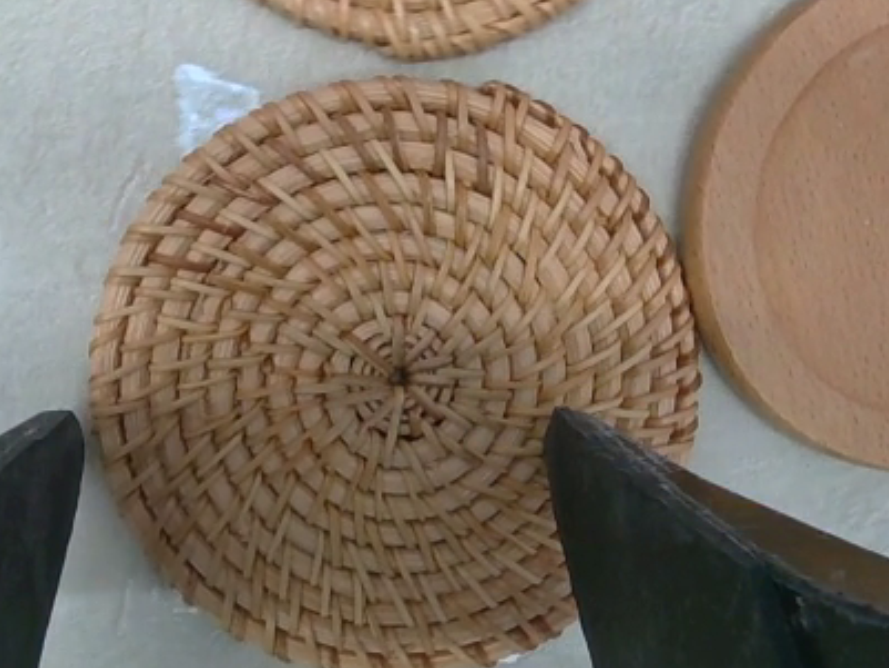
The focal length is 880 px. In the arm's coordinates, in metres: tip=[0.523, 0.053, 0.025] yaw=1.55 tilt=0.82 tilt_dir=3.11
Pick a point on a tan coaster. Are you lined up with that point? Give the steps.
Tan coaster: at (360, 300)
Where the gripper would land if it went straight down: (313, 427)
Error right in the picture ≈ 0.009 m
Error up in the picture ≈ 0.022 m
Picture right, in the arm's axes = (cos(yaw), sin(yaw)) = (cos(1.55), sin(1.55)) = (0.021, 1.000)
Picture up, in the arm's axes = (-sin(yaw), cos(yaw)) = (-1.000, 0.021)
Move = error right × picture right + error up × picture up = 0.009 × (0.021, 1.000) + 0.022 × (-1.000, 0.021) = (-0.022, 0.009) m
Goal = tip + move = (0.523, 0.053) + (-0.022, 0.009) = (0.501, 0.062) m
Length of the move = √((-0.022)² + 0.009²) = 0.024 m
Lined up (within 0.02 m)? 0.024 ≥ 0.02, so no
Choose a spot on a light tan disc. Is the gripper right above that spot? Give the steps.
Light tan disc: at (847, 258)
Where the gripper would land if it went straight down: (313, 427)
Error right in the picture ≈ 0.096 m
Error up in the picture ≈ 0.030 m
Picture right, in the arm's axes = (cos(yaw), sin(yaw)) = (cos(1.55), sin(1.55)) = (0.021, 1.000)
Picture up, in the arm's axes = (-sin(yaw), cos(yaw)) = (-1.000, 0.021)
Move = error right × picture right + error up × picture up = 0.096 × (0.021, 1.000) + 0.030 × (-1.000, 0.021) = (-0.028, 0.097) m
Goal = tip + move = (0.523, 0.053) + (-0.028, 0.097) = (0.495, 0.150) m
Length of the move = √((-0.028)² + 0.097²) = 0.101 m
Lined up (within 0.02 m)? 0.101 ≥ 0.02, so no
